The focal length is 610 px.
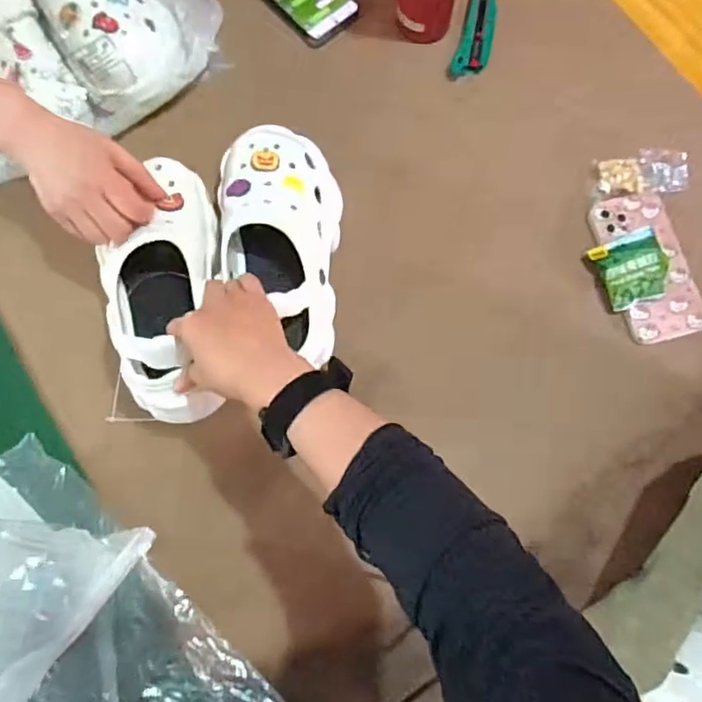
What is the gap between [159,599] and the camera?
570 mm

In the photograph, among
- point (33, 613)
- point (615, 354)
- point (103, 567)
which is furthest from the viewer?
point (615, 354)

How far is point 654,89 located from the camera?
68.6 cm

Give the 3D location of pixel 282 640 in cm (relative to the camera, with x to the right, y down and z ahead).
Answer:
(-6.5, 27.4, 57.5)

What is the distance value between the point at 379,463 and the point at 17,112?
17.03 inches

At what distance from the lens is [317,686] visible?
1.852 ft

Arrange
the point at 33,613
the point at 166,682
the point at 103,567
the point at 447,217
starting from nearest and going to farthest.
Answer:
1. the point at 33,613
2. the point at 103,567
3. the point at 166,682
4. the point at 447,217

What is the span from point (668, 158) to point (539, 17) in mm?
225

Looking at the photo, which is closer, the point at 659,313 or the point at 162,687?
the point at 162,687

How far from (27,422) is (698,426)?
0.676 meters

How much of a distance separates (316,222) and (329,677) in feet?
1.407

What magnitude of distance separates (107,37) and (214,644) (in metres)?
0.609

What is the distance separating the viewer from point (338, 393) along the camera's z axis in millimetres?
408

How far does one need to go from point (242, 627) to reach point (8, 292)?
41.8 cm

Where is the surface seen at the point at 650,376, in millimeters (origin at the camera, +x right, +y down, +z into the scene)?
(303, 26, 617)

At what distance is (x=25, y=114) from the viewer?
513mm

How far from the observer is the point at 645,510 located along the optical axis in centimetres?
60.3

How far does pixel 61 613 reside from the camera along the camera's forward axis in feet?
1.535

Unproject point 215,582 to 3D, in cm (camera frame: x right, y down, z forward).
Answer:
(-13.2, 22.6, 59.0)

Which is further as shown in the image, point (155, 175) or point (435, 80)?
point (435, 80)

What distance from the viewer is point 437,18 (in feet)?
2.242

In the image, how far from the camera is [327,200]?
0.609 m

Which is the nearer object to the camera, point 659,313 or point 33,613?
point 33,613
